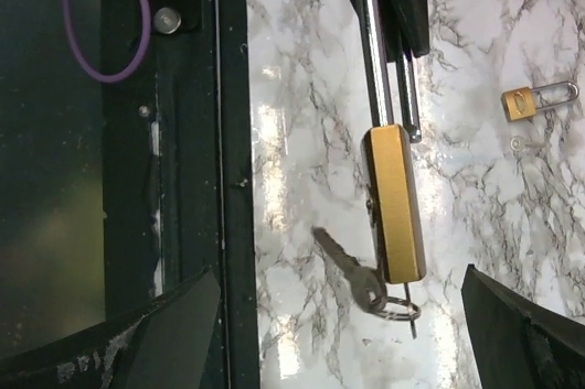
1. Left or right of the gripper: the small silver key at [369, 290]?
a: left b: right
b
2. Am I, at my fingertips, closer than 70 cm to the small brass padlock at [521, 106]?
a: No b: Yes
b
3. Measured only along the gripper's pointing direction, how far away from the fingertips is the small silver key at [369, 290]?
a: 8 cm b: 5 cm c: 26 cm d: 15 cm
d
